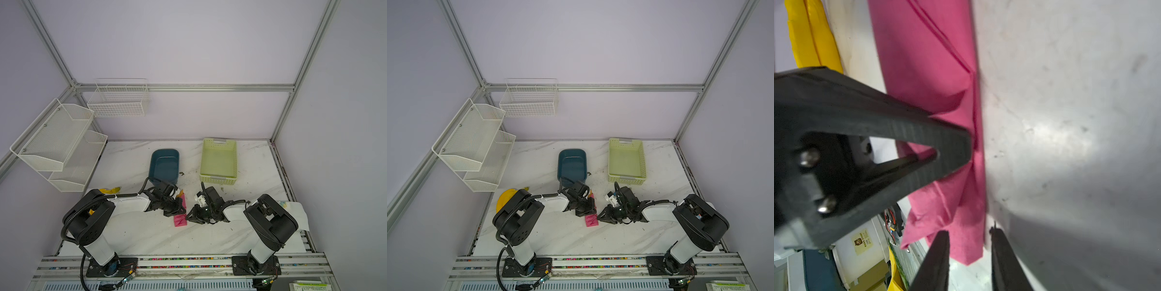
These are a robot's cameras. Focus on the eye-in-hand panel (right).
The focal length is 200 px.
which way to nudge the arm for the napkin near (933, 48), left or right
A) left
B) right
A
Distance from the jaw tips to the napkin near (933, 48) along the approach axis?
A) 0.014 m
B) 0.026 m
B
